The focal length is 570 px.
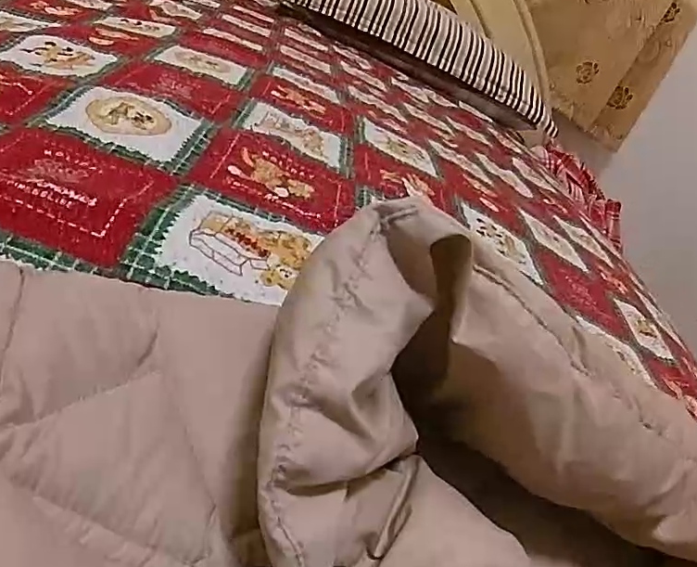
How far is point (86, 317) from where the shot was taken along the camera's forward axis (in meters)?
0.128

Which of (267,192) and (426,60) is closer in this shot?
(267,192)

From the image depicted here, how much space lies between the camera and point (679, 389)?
44.5 centimetres

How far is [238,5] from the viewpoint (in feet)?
3.211

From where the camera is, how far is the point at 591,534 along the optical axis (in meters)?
0.161

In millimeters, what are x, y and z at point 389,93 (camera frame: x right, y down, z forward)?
(65, -288, 824)

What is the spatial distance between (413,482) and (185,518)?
0.219 ft

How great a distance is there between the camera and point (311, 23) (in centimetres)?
108.9

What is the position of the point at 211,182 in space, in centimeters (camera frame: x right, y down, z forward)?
(-6.7, -5.3, 28.1)

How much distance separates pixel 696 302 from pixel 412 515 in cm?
185.9

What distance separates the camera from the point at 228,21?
755 mm

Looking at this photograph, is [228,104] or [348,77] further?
[348,77]

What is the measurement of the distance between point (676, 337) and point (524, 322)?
0.576 metres

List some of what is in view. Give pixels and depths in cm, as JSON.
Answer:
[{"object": "bed", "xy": [58, 169], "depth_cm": 22.8}]

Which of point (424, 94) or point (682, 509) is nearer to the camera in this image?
point (682, 509)

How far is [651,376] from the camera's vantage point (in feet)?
1.390

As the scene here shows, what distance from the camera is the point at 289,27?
96.6 cm

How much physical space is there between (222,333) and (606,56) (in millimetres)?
1629
